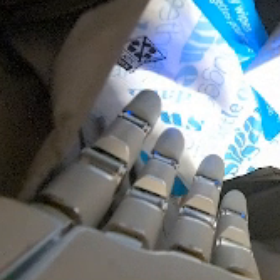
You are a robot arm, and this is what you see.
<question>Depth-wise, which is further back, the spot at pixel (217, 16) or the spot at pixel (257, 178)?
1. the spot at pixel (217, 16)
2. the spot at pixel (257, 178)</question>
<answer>2</answer>
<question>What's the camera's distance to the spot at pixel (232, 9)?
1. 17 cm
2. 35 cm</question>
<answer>1</answer>
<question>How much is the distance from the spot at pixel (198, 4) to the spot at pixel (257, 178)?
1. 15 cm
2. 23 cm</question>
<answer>1</answer>
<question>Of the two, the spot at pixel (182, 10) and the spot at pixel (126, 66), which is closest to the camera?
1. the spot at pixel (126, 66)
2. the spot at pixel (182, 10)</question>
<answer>2</answer>
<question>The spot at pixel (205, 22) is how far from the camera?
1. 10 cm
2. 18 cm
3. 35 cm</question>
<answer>2</answer>
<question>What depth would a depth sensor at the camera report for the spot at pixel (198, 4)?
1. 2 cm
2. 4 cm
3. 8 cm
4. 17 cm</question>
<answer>4</answer>
